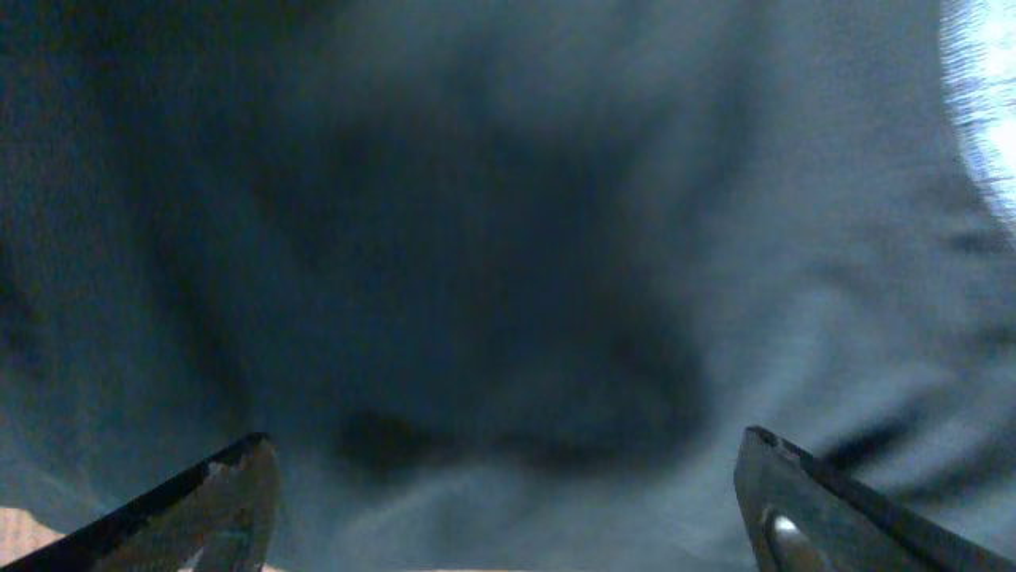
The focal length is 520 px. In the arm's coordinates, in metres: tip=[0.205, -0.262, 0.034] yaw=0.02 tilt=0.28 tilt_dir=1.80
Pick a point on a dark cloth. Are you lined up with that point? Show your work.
Dark cloth: pixel (508, 239)
Going straight down, the gripper lands at: (510, 409)
Gap right in the image ≈ 0.000 m
Gap up in the image ≈ 0.041 m
Image right, in the arm's axes = (cos(yaw), sin(yaw)) = (cos(0.02), sin(0.02)) = (1.000, 0.020)
Image up, in the arm's axes = (-sin(yaw), cos(yaw)) = (-0.020, 1.000)
Move = gap right × image right + gap up × image up = 0.000 × (1.000, 0.020) + 0.041 × (-0.020, 1.000) = (-0.001, 0.041) m
Target = tip + move = (0.205, -0.262) + (-0.001, 0.041) = (0.204, -0.221) m
Length of the move = √((-0.001)² + 0.041²) = 0.041 m
Lined up (within 0.02 m)? 0.041 ≥ 0.02, so no
